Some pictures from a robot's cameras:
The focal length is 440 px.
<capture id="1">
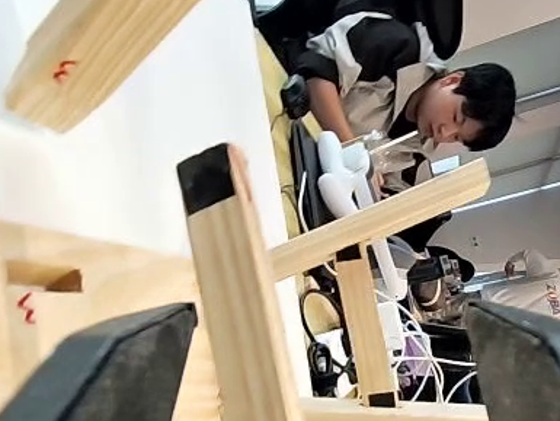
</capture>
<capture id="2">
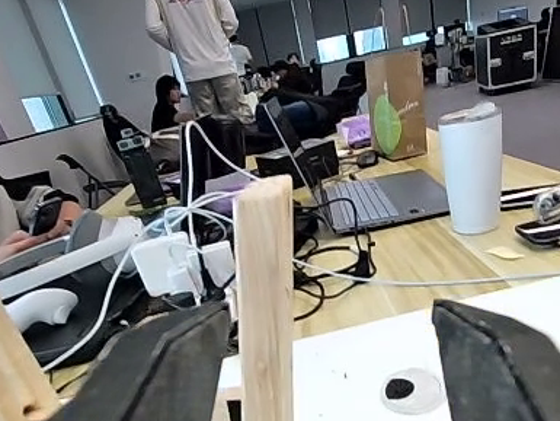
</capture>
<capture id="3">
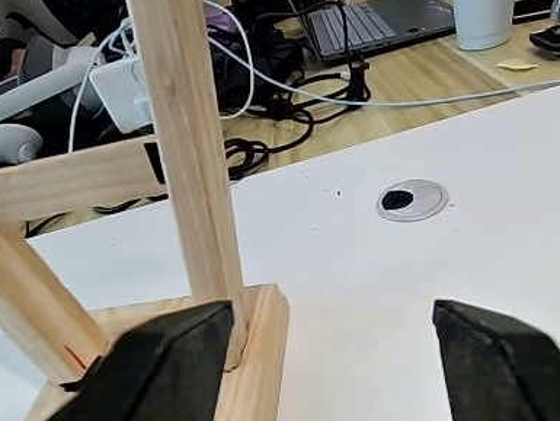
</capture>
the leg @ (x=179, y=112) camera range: 18.0cm
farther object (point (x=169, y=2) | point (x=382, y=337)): point (x=382, y=337)
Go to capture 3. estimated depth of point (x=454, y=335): 8.3cm
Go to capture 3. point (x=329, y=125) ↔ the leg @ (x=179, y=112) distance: 38.8cm
